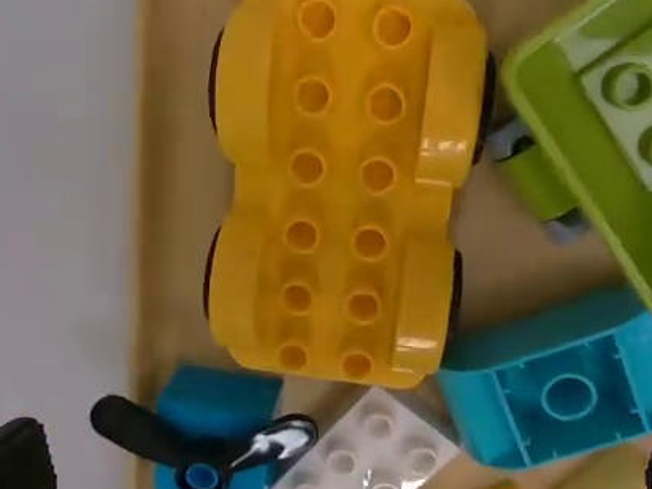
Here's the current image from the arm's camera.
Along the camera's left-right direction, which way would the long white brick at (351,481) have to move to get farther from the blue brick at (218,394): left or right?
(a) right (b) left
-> (a) right
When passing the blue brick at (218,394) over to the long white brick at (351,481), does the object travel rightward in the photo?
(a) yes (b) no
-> (a) yes
